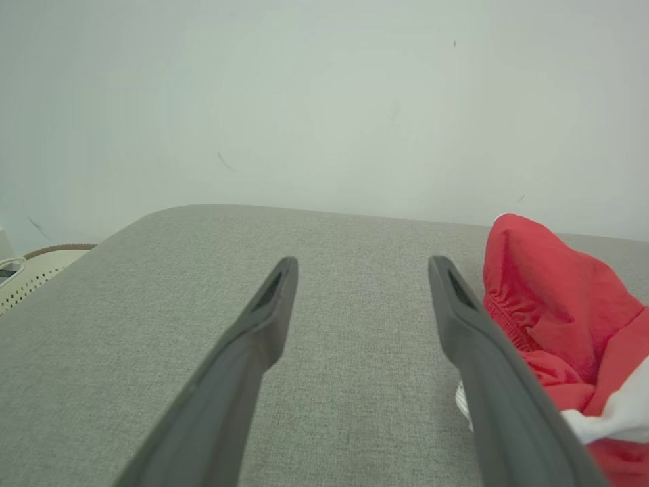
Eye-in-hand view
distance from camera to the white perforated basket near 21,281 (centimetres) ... 67.6
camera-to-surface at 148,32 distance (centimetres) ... 51.2
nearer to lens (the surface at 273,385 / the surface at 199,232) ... surface at 273,385
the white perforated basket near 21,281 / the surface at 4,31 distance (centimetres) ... 44.7
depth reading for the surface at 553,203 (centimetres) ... 55.0
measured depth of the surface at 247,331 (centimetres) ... 8.0
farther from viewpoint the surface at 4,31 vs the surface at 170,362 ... surface at 4,31
